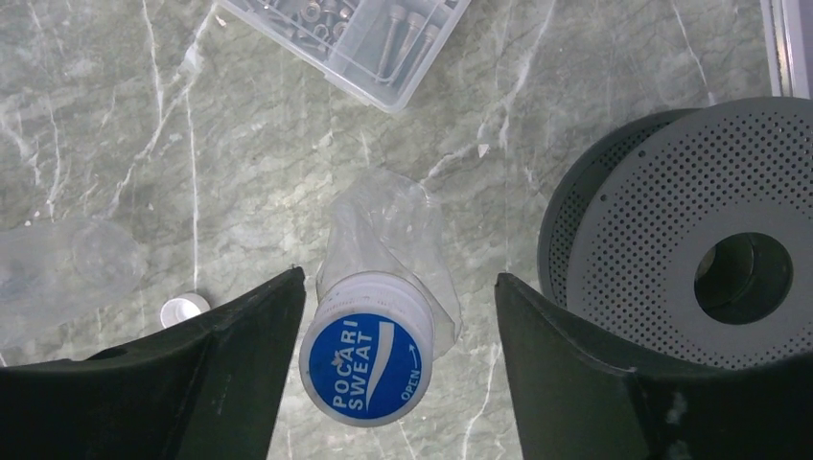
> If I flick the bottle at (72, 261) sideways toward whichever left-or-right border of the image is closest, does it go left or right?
left
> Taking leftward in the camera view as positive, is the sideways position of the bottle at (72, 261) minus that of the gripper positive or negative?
positive
